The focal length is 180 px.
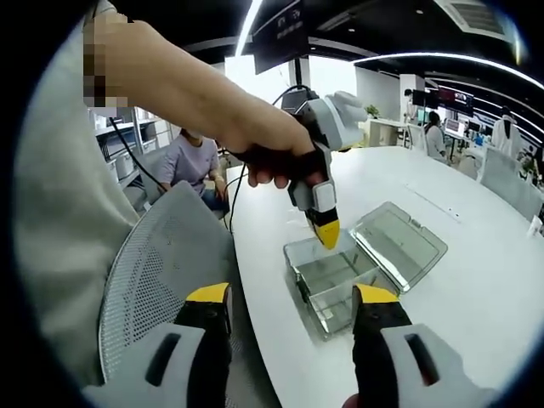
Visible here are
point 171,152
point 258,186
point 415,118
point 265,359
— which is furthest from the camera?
point 415,118

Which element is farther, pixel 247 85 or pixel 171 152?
pixel 247 85

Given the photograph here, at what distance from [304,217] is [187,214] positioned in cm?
26.6

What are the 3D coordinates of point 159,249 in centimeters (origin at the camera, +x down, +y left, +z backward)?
(5.7, 16.8, -18.9)

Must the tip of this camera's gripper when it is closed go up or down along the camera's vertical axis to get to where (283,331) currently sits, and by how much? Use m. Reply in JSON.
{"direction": "down", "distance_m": 0.117}

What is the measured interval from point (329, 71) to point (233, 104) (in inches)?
186.18

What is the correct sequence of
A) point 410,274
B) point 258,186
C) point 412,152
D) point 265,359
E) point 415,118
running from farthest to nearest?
point 415,118
point 412,152
point 258,186
point 410,274
point 265,359

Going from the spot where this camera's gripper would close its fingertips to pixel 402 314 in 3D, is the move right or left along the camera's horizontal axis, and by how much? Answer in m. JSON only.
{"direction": "right", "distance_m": 0.041}

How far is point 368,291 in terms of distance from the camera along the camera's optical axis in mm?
84

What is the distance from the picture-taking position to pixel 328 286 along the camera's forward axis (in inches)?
10.32

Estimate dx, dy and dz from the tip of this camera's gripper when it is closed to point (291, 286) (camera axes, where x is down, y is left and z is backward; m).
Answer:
(0.075, 0.003, -0.142)

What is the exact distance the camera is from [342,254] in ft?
1.031

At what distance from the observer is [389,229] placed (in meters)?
0.288

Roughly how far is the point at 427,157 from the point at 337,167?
0.754m

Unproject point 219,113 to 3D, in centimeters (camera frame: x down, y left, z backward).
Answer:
(-9.3, 6.6, -15.3)

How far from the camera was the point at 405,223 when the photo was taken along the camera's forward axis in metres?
0.278

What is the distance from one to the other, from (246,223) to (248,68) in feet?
13.127

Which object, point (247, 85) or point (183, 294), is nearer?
point (183, 294)

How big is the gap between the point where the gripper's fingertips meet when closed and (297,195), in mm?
104

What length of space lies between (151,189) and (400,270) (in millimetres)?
1445

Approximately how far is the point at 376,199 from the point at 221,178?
40.53 inches

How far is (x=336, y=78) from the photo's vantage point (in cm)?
353.2

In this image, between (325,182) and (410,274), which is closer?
(325,182)

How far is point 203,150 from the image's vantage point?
1.042 m

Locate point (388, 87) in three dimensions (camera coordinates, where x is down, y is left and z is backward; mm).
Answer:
(-3445, -2947, -3684)

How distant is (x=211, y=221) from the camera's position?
1.146 ft

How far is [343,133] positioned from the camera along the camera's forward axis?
17.6cm
